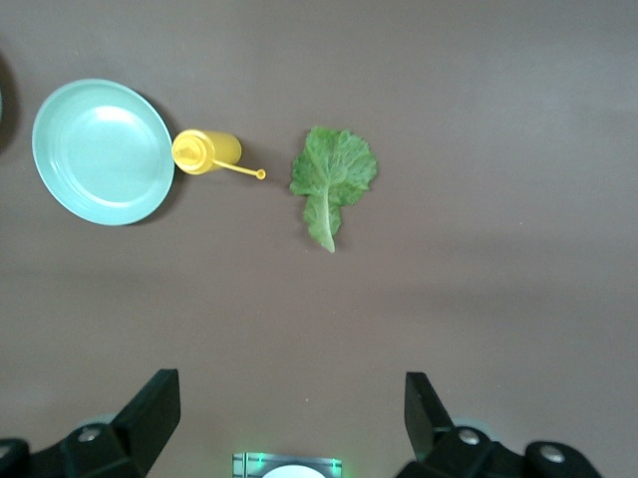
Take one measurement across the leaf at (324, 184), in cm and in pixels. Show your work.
Real size ≈ 14.1 cm
Edge pixels: (304, 221), (353, 133)
Size in pixels = √((353 − 304)² + (221 − 133)²) = 101 px
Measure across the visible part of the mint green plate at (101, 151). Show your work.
Real size ≈ 20.0 cm
Edge pixels: (103, 80), (103, 224)
Size in pixels = 224 − 80 = 144 px
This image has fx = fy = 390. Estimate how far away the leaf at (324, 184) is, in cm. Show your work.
Distance from the camera = focal length × real size ÷ size in pixels = 390 × 14.1 ÷ 101 = 54.4 cm
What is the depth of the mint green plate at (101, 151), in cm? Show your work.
Distance from the camera = focal length × real size ÷ size in pixels = 390 × 20.0 ÷ 144 = 54.2 cm
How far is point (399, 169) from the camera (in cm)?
55.6
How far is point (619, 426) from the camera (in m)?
0.657
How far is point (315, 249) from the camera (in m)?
0.589
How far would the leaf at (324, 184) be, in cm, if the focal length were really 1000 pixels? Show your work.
Distance from the camera = focal length × real size ÷ size in pixels = 1000 × 14.1 ÷ 101 = 139.6 cm
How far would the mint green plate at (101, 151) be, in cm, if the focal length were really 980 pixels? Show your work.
Distance from the camera = focal length × real size ÷ size in pixels = 980 × 20.0 ÷ 144 = 136.1 cm
